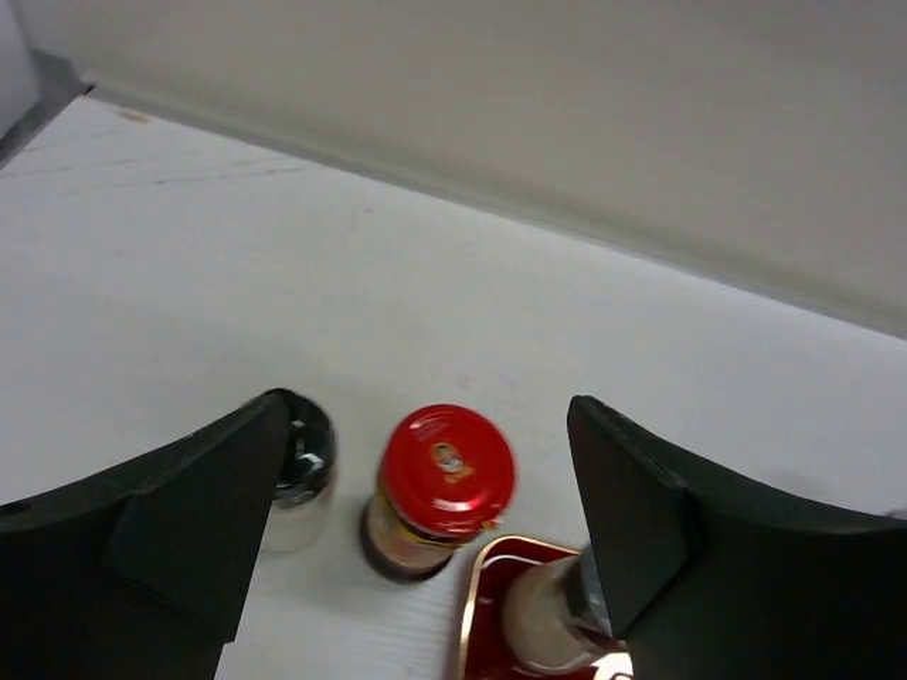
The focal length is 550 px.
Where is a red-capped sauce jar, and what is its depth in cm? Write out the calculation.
Pixel: (448, 468)
Edge pixels: (379, 476), (499, 518)
Apparent span = √((499 − 379)² + (518 − 476)²) = 127 px
True span ≈ 5.9 cm
Depth = focal length × true span / apparent span = 550 × 5.9 / 127 = 25.6 cm
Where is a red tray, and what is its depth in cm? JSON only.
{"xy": [483, 655], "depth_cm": 34.1}
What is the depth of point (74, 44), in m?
0.529
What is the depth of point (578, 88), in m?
0.478
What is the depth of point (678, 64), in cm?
44.5
